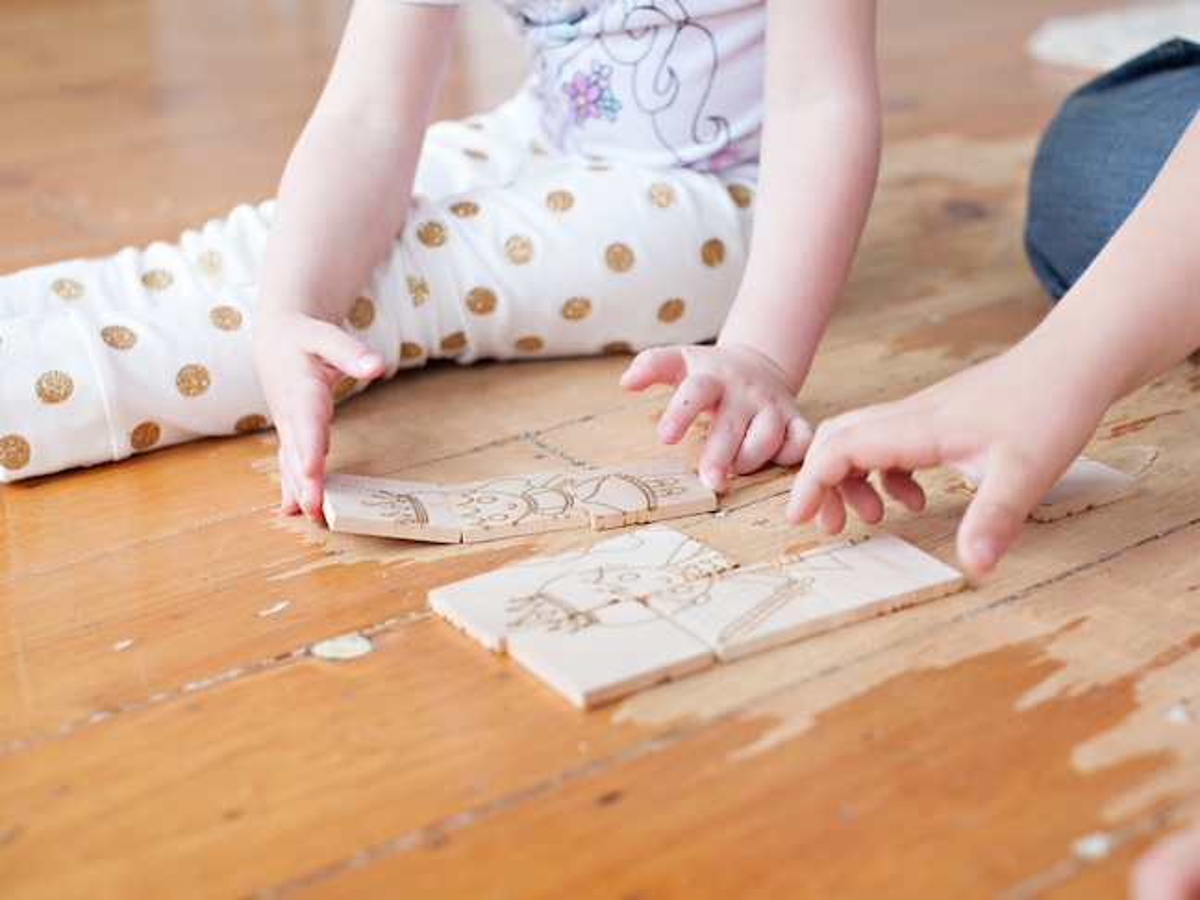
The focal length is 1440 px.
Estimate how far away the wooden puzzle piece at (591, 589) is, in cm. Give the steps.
Edge pixels: (455, 627), (708, 547)
True span ≈ 13.2 cm
Apparent span = √((708 − 455)² + (627 − 547)²) = 265 px
Depth = focal length × true span ÷ apparent span = 1440 × 13.2 ÷ 265 = 71.7 cm
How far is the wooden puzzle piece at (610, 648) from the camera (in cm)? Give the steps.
Edge pixels: (506, 646), (713, 660)
True span ≈ 9.4 cm
Apparent span = √((713 − 506)² + (660 − 646)²) = 207 px
Depth = focal length × true span ÷ apparent span = 1440 × 9.4 ÷ 207 = 65.4 cm
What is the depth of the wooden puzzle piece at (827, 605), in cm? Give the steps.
Edge pixels: (650, 603), (963, 579)
True span ≈ 15.3 cm
Apparent span = √((963 − 650)² + (603 − 579)²) = 314 px
Depth = focal length × true span ÷ apparent span = 1440 × 15.3 ÷ 314 = 70.2 cm
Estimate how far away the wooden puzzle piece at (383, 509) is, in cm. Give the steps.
Edge pixels: (322, 501), (456, 515)
True span ≈ 7.5 cm
Apparent span = √((456 − 322)² + (515 − 501)²) = 135 px
Depth = focal length × true span ÷ apparent span = 1440 × 7.5 ÷ 135 = 80.0 cm
